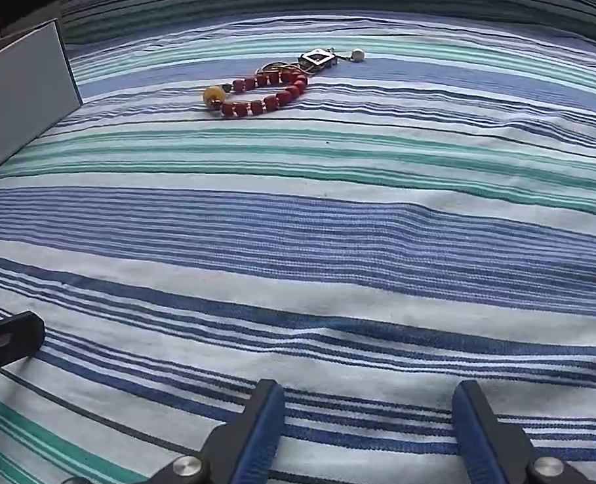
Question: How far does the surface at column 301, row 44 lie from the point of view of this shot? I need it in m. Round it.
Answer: 0.37 meters or so.

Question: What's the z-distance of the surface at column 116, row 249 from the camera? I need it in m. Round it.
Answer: About 0.19 meters.

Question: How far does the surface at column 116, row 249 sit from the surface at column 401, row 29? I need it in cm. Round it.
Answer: roughly 36 centimeters

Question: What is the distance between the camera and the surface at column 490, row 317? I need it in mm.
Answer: 131 millimeters or so.

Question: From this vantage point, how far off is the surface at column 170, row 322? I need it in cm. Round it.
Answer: I'd estimate 15 centimeters.

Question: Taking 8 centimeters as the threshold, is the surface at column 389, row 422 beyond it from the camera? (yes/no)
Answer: yes

